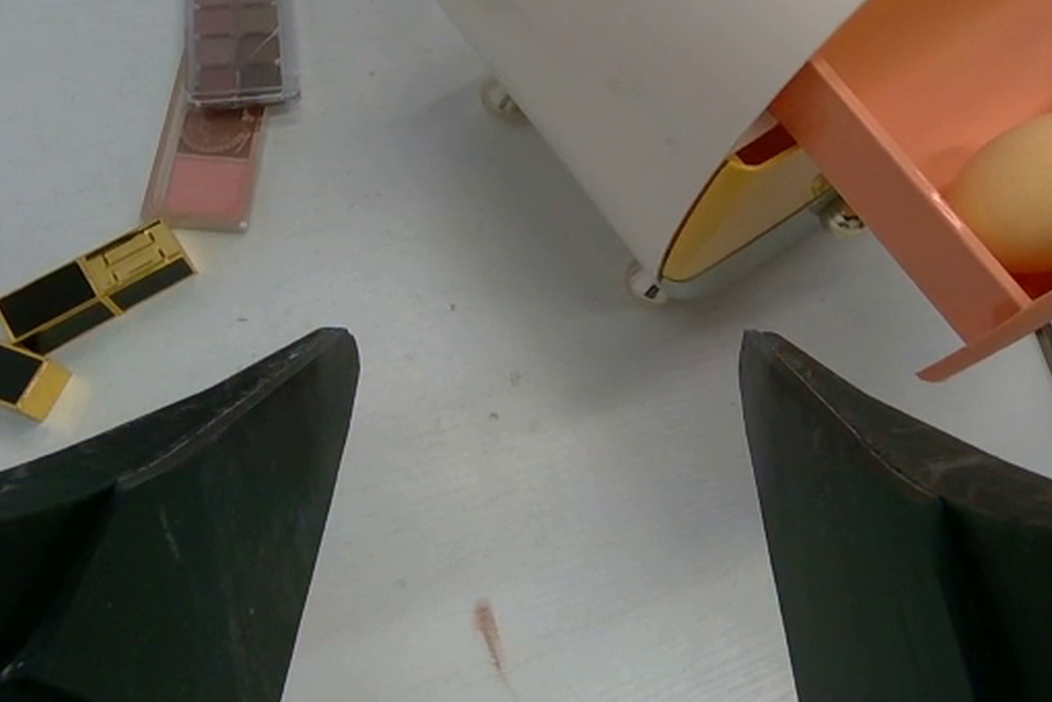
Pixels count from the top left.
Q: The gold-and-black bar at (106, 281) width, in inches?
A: 1.1 inches
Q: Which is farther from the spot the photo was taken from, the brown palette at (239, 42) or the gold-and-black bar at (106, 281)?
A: The brown palette
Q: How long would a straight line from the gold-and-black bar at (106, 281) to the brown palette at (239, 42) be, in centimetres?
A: 13.7 centimetres
